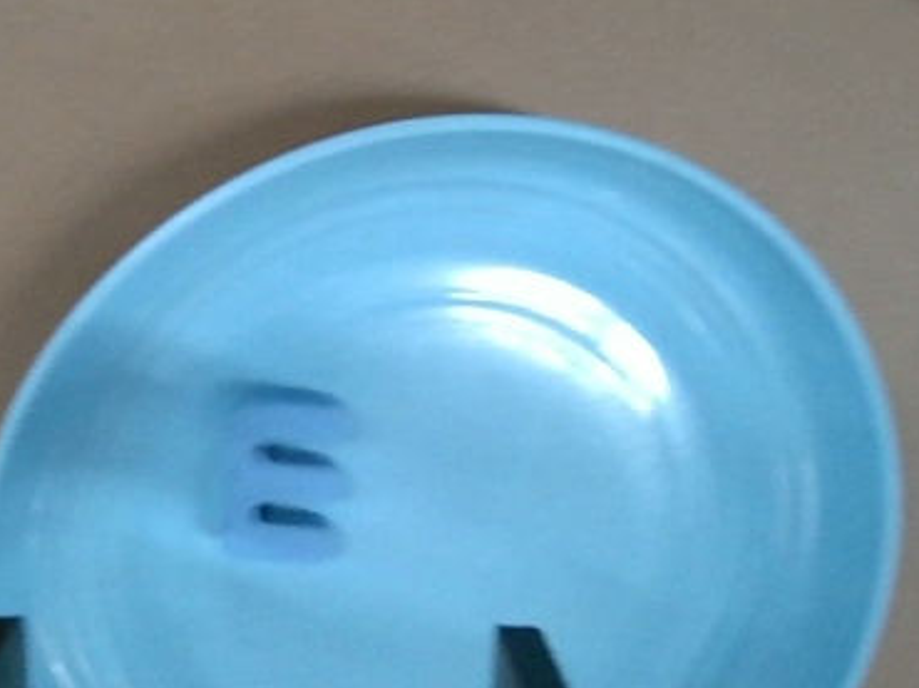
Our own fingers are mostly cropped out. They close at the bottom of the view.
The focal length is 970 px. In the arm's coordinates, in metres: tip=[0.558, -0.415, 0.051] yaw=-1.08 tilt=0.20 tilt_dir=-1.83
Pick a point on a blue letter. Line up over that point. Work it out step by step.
Blue letter: at (286, 470)
Going straight down, the gripper lands at: (242, 562)
Offset right in the picture ~ 0.010 m
Offset up in the picture ~ 0.021 m
Picture right, in the arm's axes = (cos(yaw), sin(yaw)) = (cos(-1.08), sin(-1.08)) = (0.471, -0.882)
Picture up, in the arm's axes = (-sin(yaw), cos(yaw)) = (0.882, 0.471)
Move = offset right * picture right + offset up * picture up = 0.010 * (0.471, -0.882) + 0.021 * (0.882, 0.471) = (0.023, 0.001) m
Goal = tip + move = (0.558, -0.415) + (0.023, 0.001) = (0.581, -0.414) m
Length of the move = sqrt(0.023**2 + 0.001**2) = 0.023 m
Lined up already (within 0.02 m)? 0.023 >= 0.02, so no
